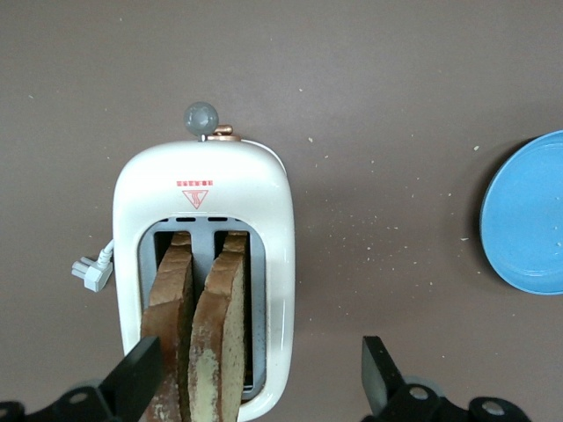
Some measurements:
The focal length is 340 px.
Q1. How far the fingers are from the bread slice @ column 215, row 367?
A1. 1.3 inches.

Q2. Say the move that gets the fingers lined up with the blue plate @ column 522, row 206.
A2. Right by 11.7 inches, up by 2.0 inches.

Q3. What is the forward (approach-axis) distance from the jaw tips to the blue plate @ column 522, row 206?
A3. 9.8 inches.

